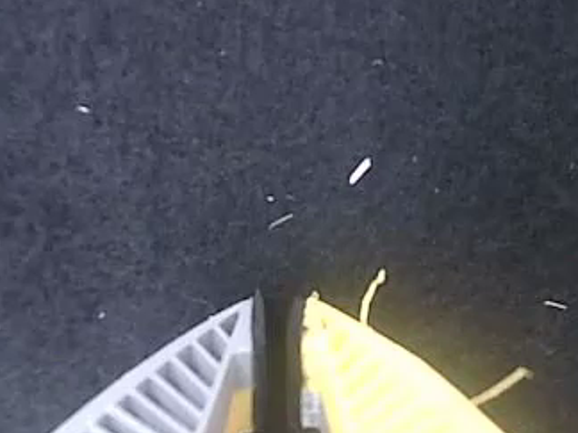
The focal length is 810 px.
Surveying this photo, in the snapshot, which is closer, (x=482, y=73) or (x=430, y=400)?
(x=430, y=400)

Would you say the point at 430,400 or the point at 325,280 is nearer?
the point at 430,400

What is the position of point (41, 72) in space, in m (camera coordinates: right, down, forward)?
(-0.039, -0.023, 0.133)

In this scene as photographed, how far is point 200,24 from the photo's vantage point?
0.438 ft

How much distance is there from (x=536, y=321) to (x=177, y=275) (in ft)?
0.208

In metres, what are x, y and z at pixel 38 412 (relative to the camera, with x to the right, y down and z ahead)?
(-0.041, 0.032, 0.136)

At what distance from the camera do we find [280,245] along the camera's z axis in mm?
138

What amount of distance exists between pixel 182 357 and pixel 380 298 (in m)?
0.041

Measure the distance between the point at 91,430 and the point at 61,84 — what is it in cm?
6.0

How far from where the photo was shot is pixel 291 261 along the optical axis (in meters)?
0.138

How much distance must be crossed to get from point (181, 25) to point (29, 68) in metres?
0.025

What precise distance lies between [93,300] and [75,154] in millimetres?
24

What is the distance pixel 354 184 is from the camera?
0.452 feet

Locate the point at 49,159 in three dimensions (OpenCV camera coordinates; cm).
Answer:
(-3.8, -0.9, 13.3)

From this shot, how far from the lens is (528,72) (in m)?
0.139

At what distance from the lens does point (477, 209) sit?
140mm

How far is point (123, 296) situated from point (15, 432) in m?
0.028

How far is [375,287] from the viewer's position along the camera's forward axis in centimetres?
13.9

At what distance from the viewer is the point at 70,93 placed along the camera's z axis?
0.133 metres

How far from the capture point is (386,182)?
138 millimetres

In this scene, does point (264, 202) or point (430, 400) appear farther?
point (264, 202)
